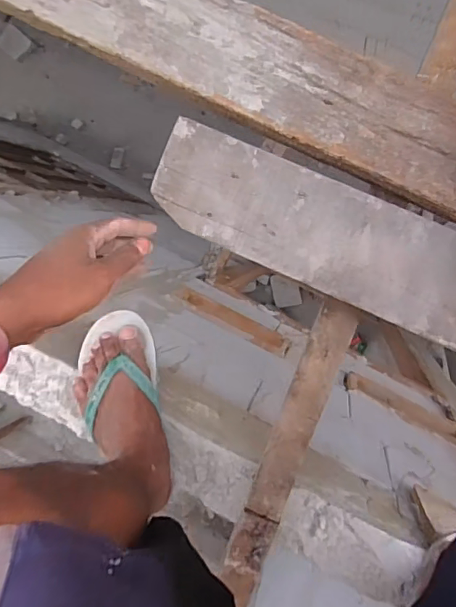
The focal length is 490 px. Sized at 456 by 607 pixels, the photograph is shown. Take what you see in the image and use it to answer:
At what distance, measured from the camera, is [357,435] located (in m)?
1.005

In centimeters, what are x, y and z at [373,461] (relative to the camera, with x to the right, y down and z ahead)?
(27.0, 28.7, 91.1)

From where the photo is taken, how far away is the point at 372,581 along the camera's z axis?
697 millimetres

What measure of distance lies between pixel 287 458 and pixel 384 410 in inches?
25.21

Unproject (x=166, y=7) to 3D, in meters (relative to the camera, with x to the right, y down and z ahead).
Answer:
(-0.069, -0.330, 0.515)

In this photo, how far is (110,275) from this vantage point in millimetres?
426

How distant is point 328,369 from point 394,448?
1.718 ft

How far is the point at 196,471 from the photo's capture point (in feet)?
2.444

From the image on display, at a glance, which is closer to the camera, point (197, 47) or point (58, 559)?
point (58, 559)

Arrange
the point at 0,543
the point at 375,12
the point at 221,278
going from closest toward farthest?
the point at 0,543 < the point at 375,12 < the point at 221,278

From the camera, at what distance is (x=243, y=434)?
801 millimetres

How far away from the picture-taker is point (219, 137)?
0.533 meters

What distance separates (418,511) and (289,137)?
2.014ft

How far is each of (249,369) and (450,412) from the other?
0.723 metres

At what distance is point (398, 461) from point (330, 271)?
1.963 feet

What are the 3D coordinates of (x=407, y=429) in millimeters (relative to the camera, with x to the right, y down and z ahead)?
(425, 294, 1144)

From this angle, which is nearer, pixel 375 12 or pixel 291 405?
pixel 291 405

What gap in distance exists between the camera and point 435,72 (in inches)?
20.34

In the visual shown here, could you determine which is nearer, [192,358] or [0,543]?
[0,543]

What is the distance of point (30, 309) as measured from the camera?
385mm

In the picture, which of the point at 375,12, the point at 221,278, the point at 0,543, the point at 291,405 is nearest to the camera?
the point at 0,543

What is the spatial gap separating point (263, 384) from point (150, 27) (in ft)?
2.300

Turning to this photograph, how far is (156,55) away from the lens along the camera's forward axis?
52.2cm
